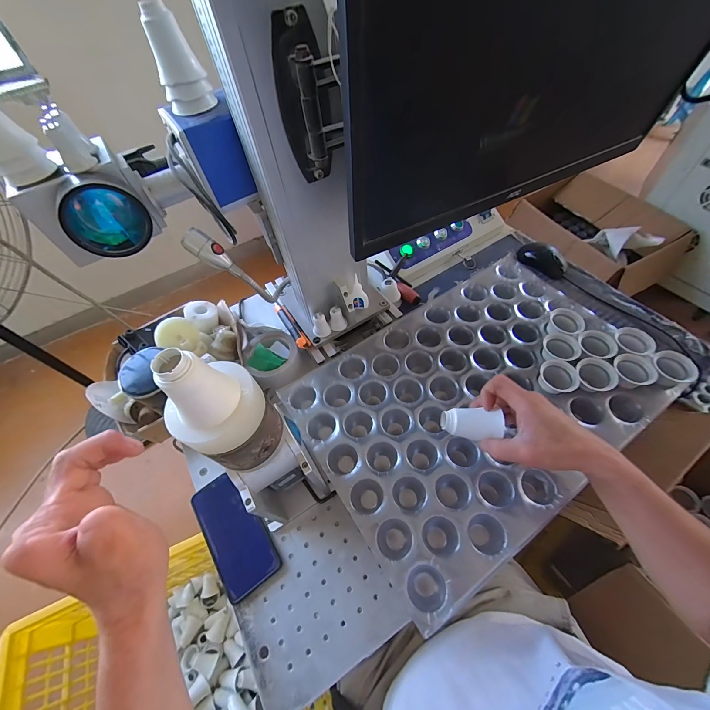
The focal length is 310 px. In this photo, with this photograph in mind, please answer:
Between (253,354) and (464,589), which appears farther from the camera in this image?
(253,354)

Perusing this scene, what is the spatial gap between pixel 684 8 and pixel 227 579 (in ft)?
2.957

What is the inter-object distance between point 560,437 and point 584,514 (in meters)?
0.383

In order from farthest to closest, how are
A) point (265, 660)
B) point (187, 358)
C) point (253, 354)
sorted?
point (253, 354) > point (265, 660) > point (187, 358)

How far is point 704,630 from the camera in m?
0.322

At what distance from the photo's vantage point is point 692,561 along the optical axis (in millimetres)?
309

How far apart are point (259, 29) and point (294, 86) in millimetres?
48

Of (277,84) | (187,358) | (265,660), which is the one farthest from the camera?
(265,660)

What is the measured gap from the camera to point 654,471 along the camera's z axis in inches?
31.56

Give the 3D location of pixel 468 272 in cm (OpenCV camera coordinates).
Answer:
(26.0, -18.8, 71.2)

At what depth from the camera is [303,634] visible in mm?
390

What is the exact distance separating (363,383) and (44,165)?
1.587ft

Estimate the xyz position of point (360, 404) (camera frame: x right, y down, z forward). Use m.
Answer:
(0.009, 0.079, 0.499)

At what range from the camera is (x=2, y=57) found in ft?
3.869

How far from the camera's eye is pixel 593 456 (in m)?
0.320

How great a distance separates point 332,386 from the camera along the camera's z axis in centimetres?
51.6

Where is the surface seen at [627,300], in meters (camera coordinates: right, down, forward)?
(0.559, -0.112, 0.639)

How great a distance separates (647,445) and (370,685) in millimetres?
827

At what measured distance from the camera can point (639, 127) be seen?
44.6 centimetres

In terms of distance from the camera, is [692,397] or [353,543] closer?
[353,543]

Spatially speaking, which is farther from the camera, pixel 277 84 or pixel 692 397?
pixel 692 397

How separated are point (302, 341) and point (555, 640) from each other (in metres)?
0.500

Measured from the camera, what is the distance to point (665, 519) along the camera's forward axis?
0.315 meters
